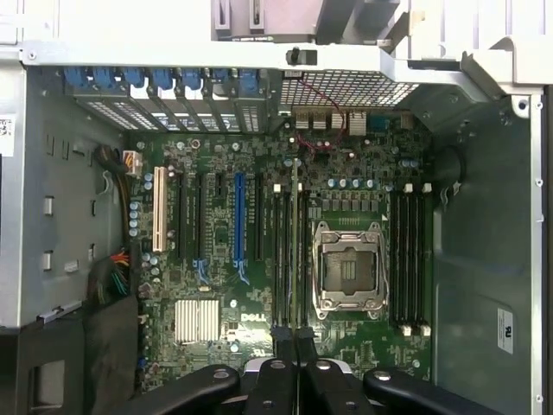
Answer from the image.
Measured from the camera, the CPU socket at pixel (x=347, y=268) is 0.358 meters away.
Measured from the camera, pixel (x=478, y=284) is 0.278 meters away.
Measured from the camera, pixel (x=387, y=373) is 0.094 meters away.
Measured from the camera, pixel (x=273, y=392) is 0.084 meters away.
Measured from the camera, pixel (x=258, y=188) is 0.351 meters away.
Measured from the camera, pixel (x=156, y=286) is 0.354 meters away.
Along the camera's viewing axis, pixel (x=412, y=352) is 0.361 meters out.
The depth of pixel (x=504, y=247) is 0.244 meters.
